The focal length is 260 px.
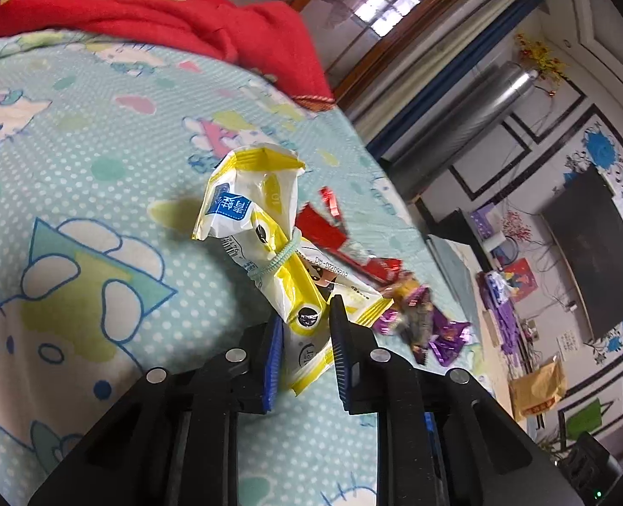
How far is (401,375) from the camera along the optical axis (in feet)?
0.220

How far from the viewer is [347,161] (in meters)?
0.327

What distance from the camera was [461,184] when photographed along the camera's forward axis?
2110 mm

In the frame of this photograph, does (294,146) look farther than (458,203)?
No

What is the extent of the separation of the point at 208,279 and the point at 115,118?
133 mm

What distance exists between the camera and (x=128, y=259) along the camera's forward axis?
9.2 cm

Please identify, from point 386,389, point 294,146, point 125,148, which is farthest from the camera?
point 294,146

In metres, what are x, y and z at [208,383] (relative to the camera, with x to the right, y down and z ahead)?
(-0.029, 0.037, 0.063)

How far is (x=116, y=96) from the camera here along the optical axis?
130 millimetres

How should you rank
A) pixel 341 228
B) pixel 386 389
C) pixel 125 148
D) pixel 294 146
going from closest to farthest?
1. pixel 386 389
2. pixel 125 148
3. pixel 341 228
4. pixel 294 146

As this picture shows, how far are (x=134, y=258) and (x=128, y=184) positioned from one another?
0.046 m

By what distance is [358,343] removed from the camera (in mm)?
85

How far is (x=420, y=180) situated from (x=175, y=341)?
2.413m

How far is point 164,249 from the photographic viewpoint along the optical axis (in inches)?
4.25

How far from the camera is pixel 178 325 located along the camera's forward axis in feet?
0.314

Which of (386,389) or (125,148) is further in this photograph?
(125,148)

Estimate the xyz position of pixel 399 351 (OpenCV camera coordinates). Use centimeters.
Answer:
(6.9, 7.7, 18.6)

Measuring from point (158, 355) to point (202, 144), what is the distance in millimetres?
147

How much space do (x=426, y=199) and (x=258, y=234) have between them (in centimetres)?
262.9

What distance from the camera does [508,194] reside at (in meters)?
1.778

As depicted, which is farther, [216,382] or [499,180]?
[499,180]

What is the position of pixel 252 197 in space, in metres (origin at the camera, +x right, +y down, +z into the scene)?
(-0.024, -0.023, 0.106)

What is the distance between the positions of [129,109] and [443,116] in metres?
2.497
